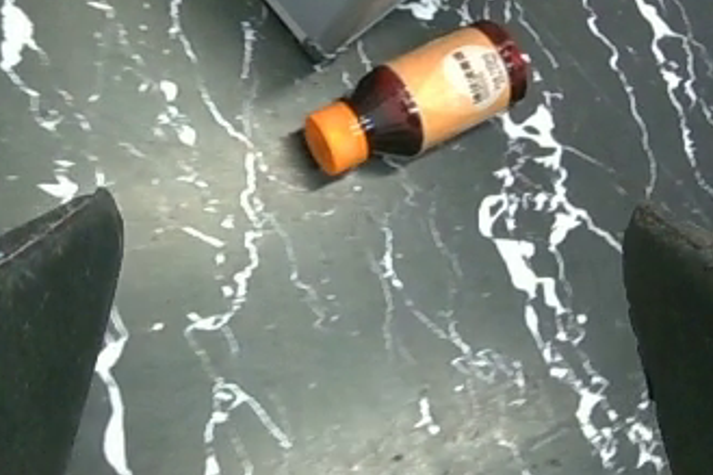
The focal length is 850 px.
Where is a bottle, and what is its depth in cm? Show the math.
Location: (462, 79)
Edge pixels: (313, 152), (518, 49)
Span in the image = √((518 − 313)² + (152 − 49)²) = 229 px
Real span ≈ 10.3 cm
Distance from the camera = focal length × real span / span in the image = 850 × 10.3 / 229 = 38.2 cm
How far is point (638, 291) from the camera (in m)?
0.14
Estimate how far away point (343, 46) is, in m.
0.39
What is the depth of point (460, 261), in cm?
39.8
